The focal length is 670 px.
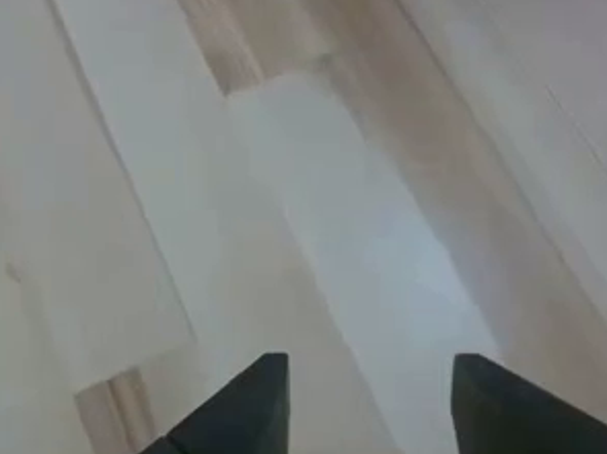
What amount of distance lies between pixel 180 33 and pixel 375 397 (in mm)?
156

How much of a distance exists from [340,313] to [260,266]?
32mm

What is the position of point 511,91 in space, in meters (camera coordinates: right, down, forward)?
(0.077, -0.050, 0.248)

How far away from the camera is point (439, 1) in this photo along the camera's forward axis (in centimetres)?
26.3

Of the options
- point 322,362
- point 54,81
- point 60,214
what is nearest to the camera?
point 322,362

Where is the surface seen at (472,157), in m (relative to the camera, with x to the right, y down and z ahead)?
(0.060, -0.025, 0.239)

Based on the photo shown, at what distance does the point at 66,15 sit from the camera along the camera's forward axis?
0.878 feet

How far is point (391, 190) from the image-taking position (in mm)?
236

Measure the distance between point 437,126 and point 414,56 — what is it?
0.031 m

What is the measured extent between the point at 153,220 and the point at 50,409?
7.1 cm

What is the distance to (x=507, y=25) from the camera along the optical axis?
0.258m

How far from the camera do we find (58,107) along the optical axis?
252mm

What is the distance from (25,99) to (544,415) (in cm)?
23.1

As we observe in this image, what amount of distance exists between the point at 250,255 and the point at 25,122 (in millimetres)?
100

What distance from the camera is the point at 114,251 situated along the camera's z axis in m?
0.231

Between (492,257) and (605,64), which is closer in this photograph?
(492,257)

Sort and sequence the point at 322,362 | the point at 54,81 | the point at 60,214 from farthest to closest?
1. the point at 54,81
2. the point at 60,214
3. the point at 322,362

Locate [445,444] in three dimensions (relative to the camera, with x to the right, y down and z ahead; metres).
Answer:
(0.044, 0.068, 0.203)

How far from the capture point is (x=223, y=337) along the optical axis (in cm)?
21.8

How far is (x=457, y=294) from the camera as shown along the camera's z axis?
0.725 feet

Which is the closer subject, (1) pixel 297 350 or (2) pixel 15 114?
(1) pixel 297 350

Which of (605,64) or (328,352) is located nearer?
(328,352)

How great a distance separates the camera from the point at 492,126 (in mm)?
243
